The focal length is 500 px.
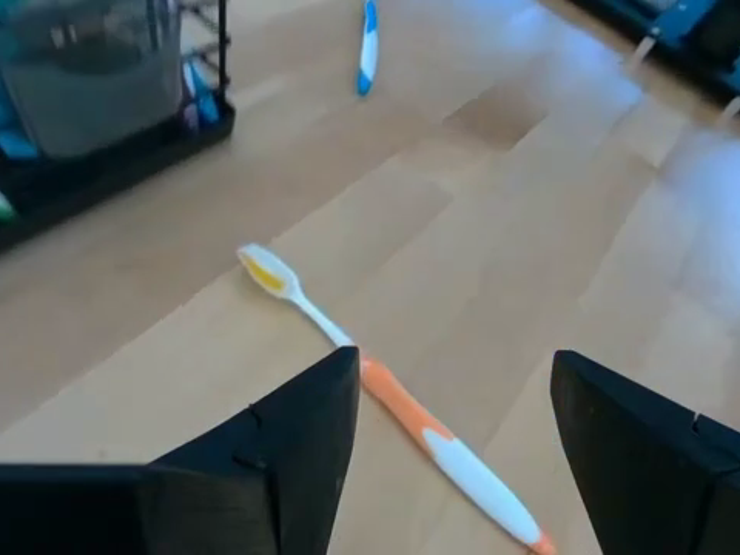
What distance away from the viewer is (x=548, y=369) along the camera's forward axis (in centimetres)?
24.8

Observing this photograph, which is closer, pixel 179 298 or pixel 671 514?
pixel 671 514

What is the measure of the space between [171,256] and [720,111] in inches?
20.56

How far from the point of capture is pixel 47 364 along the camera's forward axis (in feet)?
0.648

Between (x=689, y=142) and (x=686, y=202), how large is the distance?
91 mm

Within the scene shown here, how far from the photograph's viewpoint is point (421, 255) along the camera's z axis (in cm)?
27.2

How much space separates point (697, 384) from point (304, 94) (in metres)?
0.294

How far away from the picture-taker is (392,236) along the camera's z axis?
275mm

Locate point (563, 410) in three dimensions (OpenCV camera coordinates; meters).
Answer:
(0.039, 0.026, 0.096)

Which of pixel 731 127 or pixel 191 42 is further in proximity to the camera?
pixel 731 127

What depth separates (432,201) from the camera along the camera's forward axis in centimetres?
29.8

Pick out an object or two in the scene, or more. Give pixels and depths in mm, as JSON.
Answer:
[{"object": "orange-and-white toothbrush", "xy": [406, 424], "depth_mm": 212}]

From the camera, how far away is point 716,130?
443 millimetres

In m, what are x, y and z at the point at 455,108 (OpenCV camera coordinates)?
(0.063, -0.122, 0.358)

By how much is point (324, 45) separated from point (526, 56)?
0.185 m

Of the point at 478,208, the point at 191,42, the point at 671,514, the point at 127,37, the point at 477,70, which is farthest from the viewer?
the point at 477,70

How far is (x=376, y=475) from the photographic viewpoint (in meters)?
0.200

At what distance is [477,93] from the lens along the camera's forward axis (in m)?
0.376
